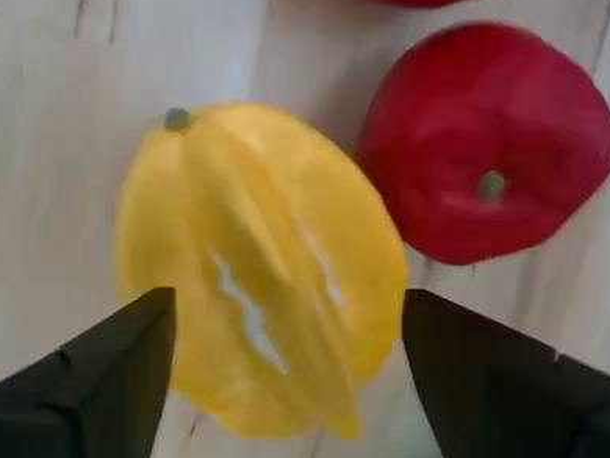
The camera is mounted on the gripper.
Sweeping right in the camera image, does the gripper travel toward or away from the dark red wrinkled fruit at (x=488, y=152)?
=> toward
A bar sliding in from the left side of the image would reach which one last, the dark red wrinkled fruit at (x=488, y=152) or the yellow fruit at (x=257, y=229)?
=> the dark red wrinkled fruit
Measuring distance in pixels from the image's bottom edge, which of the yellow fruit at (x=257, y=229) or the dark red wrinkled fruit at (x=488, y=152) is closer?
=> the yellow fruit
